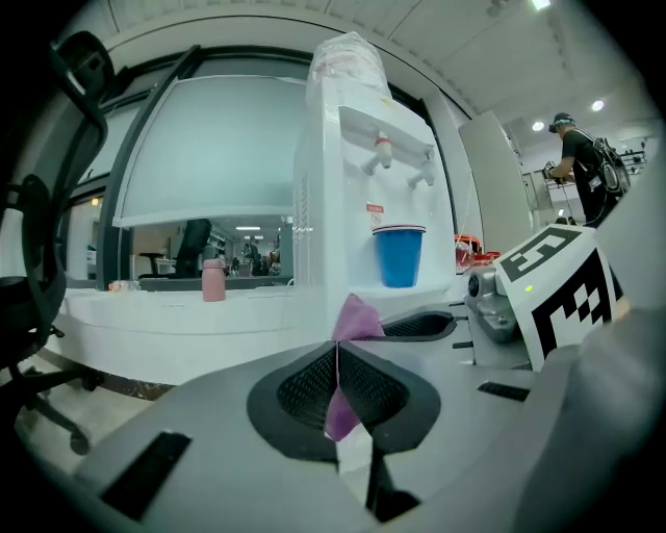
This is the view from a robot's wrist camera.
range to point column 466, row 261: 94.9 centimetres
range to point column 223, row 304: 42.3 centimetres
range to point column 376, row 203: 24.2 centimetres
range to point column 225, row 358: 39.4 centimetres
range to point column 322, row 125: 17.8 centimetres
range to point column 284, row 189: 81.0 centimetres
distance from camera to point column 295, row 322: 47.6 centimetres
